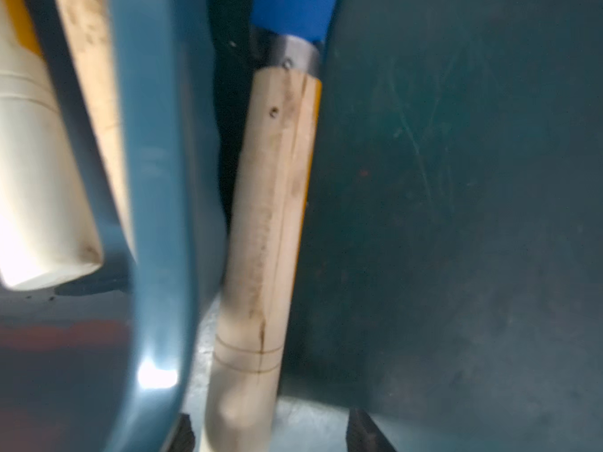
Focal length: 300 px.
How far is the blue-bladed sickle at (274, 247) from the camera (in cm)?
9.4
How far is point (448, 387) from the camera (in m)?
0.111
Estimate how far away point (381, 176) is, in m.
0.104
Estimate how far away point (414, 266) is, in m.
0.107
